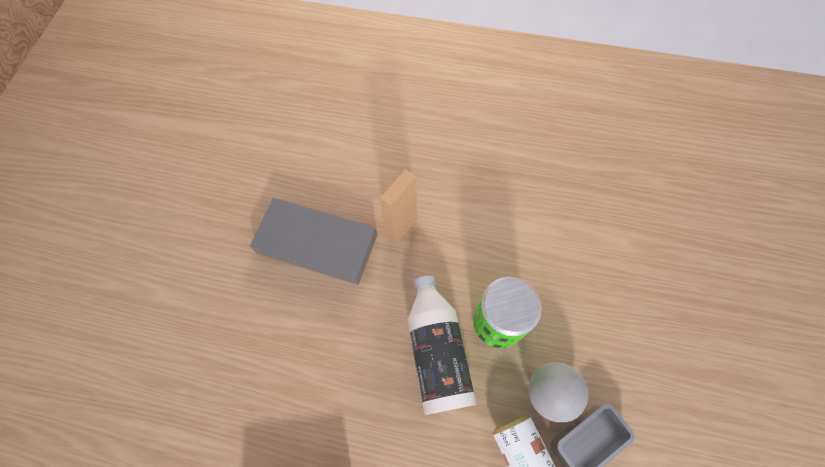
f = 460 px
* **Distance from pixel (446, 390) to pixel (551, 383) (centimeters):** 13 cm
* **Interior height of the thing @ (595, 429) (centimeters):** 3 cm
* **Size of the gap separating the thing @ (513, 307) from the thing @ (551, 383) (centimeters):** 4 cm
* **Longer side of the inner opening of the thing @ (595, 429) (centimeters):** 8 cm
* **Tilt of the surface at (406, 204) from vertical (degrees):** 0 degrees
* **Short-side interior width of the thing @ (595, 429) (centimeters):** 4 cm
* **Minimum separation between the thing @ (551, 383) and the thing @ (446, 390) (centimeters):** 7 cm
